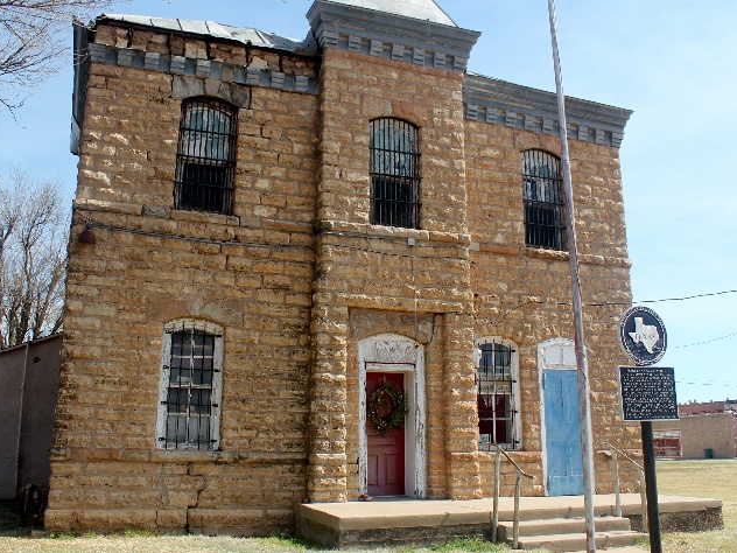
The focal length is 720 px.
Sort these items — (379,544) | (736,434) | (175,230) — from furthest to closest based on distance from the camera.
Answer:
1. (736,434)
2. (175,230)
3. (379,544)

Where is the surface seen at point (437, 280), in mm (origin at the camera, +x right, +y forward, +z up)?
(1167, 12182, -69)

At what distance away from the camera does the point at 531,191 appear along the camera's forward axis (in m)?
14.1

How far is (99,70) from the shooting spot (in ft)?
37.3

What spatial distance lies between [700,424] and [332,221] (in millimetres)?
44400

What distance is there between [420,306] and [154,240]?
4345mm

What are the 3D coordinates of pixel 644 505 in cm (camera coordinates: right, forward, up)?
(431, 1133, -358)

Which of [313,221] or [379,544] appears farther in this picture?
[313,221]

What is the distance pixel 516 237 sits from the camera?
13.5 meters

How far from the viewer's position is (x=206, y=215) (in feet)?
37.4

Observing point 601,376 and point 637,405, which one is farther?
point 601,376

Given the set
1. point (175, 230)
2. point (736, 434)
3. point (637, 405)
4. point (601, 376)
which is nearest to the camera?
point (637, 405)

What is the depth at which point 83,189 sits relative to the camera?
10.9 meters

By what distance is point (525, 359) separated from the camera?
13.1 metres

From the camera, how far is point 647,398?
7.63 m

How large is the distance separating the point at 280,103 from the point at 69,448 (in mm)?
6363

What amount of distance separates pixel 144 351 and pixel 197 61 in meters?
4.79

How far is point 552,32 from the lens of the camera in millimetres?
10067

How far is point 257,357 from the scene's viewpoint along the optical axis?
37.0 feet

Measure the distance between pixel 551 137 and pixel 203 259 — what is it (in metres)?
7.37

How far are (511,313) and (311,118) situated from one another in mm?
4969

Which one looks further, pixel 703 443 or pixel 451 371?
pixel 703 443

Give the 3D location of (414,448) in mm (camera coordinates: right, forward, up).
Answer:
(745, 11712, -2782)
